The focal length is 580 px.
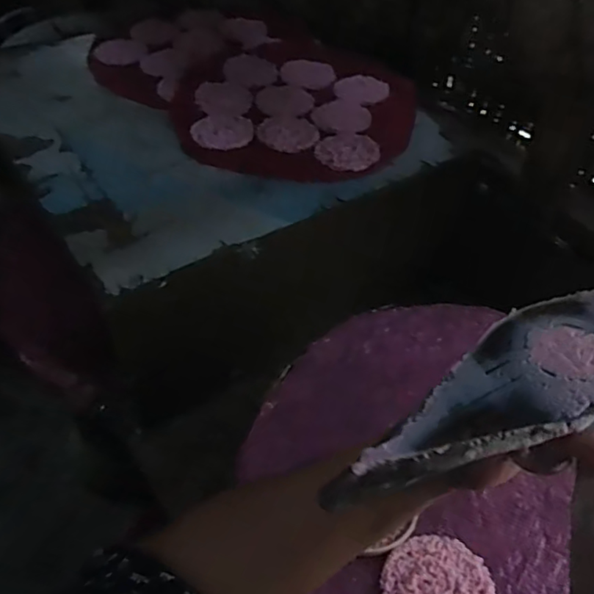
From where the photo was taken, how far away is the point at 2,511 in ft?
4.47

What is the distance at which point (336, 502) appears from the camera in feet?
0.72

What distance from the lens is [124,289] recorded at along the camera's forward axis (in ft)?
1.89

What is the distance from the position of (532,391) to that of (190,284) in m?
0.43

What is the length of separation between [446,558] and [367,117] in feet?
1.92

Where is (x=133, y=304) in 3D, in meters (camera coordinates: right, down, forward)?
(-0.166, 0.009, 0.590)

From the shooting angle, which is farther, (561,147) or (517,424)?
(561,147)

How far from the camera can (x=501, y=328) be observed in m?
0.28

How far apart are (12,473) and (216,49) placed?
3.561 ft

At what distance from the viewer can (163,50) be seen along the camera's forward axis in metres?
0.92

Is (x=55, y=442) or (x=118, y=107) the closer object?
(x=118, y=107)

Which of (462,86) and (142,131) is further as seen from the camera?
(462,86)

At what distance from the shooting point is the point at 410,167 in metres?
0.73

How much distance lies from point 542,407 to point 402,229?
52.1 centimetres

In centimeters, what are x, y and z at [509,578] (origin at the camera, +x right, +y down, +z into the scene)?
(16.0, 21.2, 41.7)

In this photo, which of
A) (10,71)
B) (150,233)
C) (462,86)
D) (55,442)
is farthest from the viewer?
(55,442)

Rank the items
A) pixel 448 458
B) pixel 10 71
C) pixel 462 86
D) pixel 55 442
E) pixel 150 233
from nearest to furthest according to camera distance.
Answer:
pixel 448 458 < pixel 150 233 < pixel 10 71 < pixel 462 86 < pixel 55 442

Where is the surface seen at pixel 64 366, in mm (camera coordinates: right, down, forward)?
(-327, 100, 813)

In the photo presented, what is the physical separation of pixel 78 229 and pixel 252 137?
0.873 ft

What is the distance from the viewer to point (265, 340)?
700 mm

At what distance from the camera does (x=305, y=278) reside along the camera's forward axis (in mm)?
695

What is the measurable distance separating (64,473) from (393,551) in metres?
1.20

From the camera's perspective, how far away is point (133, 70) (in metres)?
0.88
